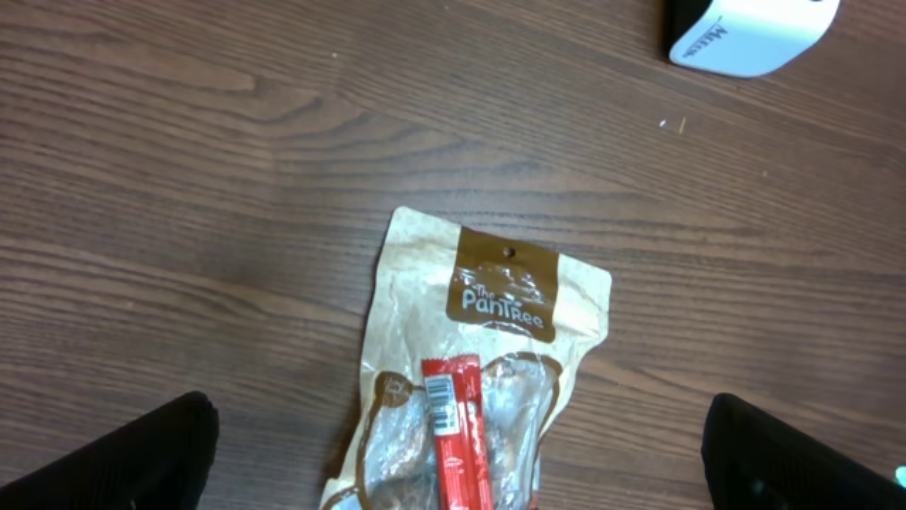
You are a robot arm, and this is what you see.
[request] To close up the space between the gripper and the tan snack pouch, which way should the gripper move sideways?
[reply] Right.
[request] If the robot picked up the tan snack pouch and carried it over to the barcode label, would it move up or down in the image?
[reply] Down.
